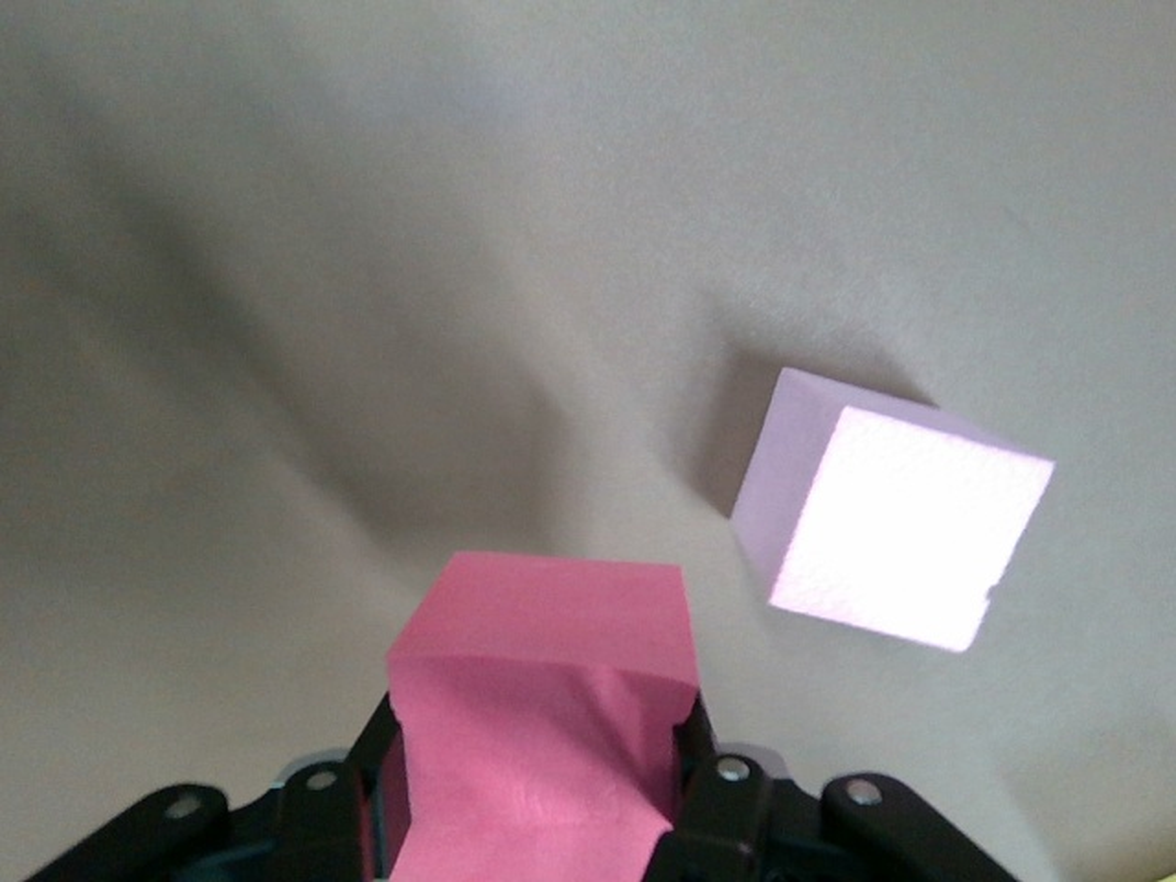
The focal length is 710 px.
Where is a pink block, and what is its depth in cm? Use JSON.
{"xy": [879, 515], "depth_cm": 18.8}
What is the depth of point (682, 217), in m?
0.228
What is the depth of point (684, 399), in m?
0.244
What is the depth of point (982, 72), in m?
0.215
